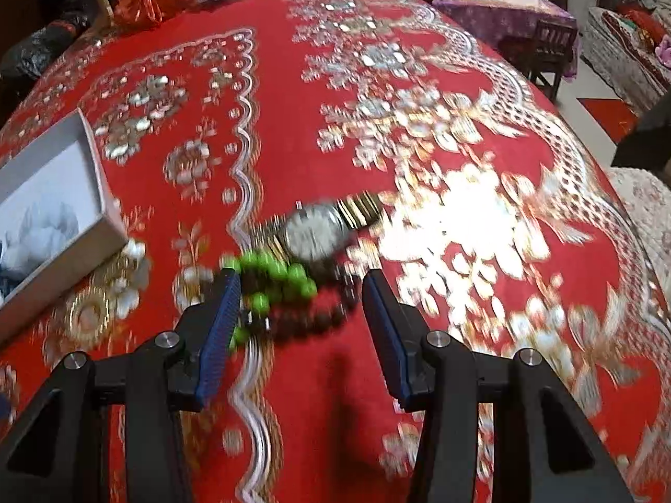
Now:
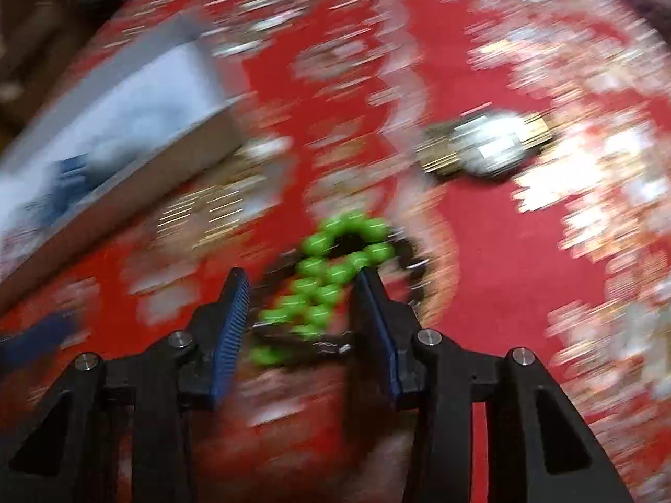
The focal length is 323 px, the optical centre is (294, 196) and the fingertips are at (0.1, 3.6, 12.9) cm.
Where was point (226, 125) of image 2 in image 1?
[112, 226]
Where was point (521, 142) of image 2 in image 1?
[344, 226]
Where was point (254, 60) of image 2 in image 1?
[128, 164]
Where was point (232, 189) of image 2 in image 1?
[117, 285]
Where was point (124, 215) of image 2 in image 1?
[37, 309]
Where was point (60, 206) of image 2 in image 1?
out of view
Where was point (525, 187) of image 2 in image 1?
[355, 262]
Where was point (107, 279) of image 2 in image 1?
[31, 364]
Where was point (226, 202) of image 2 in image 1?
[114, 297]
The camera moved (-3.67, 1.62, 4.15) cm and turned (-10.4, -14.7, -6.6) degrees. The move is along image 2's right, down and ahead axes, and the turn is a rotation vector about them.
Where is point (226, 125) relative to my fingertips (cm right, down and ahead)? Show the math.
Match in image 1: (112, 226)
Lens distortion: too large to triangulate
Depth ≈ 16.7 cm
Right of the camera ≈ -3.6 cm
Down from the camera ≈ -3.8 cm
From the fingertips = (right, down, depth) - fingertips = (-3.6, -3.8, 16.7) - (0.1, 3.6, 12.9) = (-3.7, -7.4, 3.8) cm
Between the fingers? no
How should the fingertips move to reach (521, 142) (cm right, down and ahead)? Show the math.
Match in image 1: (344, 226)
Lens distortion: too large to triangulate
Depth ≈ 12.6 cm
Right of the camera ≈ 10.9 cm
Down from the camera ≈ -2.6 cm
From the fingertips = (right, down, depth) - fingertips = (10.9, -2.6, 12.6) - (0.1, 3.6, 12.9) = (10.8, -6.2, -0.3) cm
Between the fingers? no
